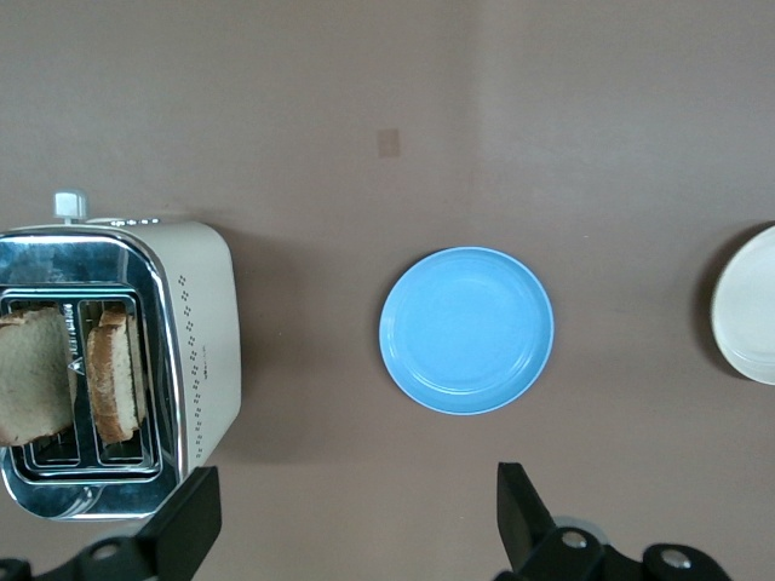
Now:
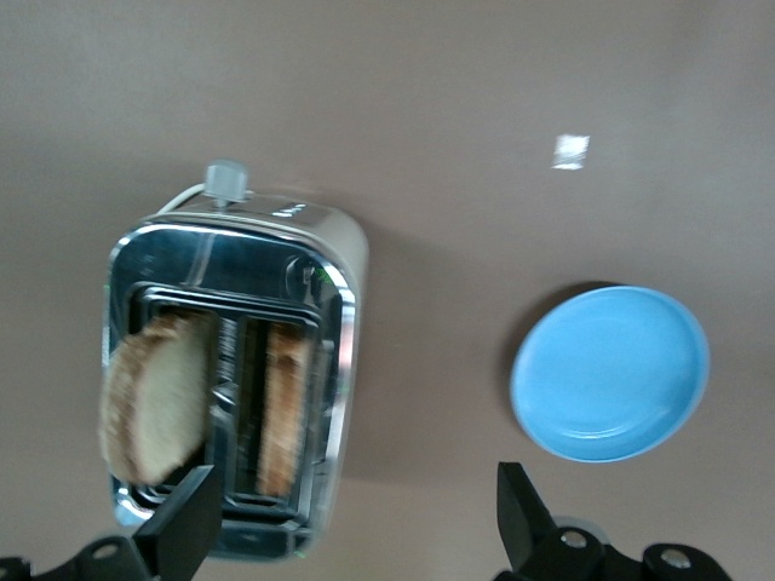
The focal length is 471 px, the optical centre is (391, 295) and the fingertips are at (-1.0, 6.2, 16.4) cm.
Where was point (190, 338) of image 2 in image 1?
[40, 325]
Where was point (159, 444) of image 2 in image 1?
[20, 413]
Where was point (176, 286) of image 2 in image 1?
[21, 284]
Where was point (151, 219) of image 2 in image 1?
[3, 235]
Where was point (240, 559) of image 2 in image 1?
[119, 516]
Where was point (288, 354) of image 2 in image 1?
[112, 323]
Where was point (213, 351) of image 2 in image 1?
[64, 334]
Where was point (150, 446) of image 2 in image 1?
[10, 413]
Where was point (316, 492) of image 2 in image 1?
[168, 443]
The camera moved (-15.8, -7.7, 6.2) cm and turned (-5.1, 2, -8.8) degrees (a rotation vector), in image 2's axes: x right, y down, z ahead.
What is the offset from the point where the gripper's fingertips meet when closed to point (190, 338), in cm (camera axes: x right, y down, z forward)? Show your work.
Match in image 1: (40, 325)
Lens distortion: small
Without the rotation = (40, 325) rotated by (5.1, -2, 8.8) degrees = (15, 226)
Shift in x = 15 - 190 = -175 px
Pixels from centre = 15 - 391 = -376 px
Depth = (focal length * move right - pixels from centre * move ahead) / shift = (471 * (-15.8) - (-376) * 6.2) / (-175) = (-7441.8 - (-2331.2)) / (-175) = -5110.6 / (-175) = 29.2 cm
Right of the camera = (x - centre x) * depth / focal length = (190 - 391) * 29.2 / 471 = -12.5 cm
Down from the camera = (y - centre y) * depth / focal length = (338 - 295) * 29.2 / 471 = 2.7 cm
From the fingertips = (right, down, depth) - fingertips = (-12.5, 2.7, 29.2) - (-1.0, 6.2, 16.4) = (-11.5, -3.5, 12.8) cm
Between the fingers? no
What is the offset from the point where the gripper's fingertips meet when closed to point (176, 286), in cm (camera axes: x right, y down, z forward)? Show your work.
Match in image 1: (21, 284)
Lens distortion: small
Without the rotation = (21, 284) rotated by (5.1, -2, 8.8) degrees = (-1, 181)
Shift in x = -1 - 176 = -177 px
Pixels from centre = -1 - 391 = -392 px
Depth = (focal length * move right - pixels from centre * move ahead) / shift = (471 * (-15.8) - (-392) * 6.2) / (-177) = (-7441.8 - (-2430.4)) / (-177) = -5011.4 / (-177) = 28.3 cm
Right of the camera = (x - centre x) * depth / focal length = (176 - 391) * 28.3 / 471 = -12.9 cm
Down from the camera = (y - centre y) * depth / focal length = (286 - 295) * 28.3 / 471 = -0.5 cm
From the fingertips = (right, down, depth) - fingertips = (-12.9, -0.5, 28.3) - (-1.0, 6.2, 16.4) = (-11.9, -6.7, 11.9) cm
Between the fingers? no
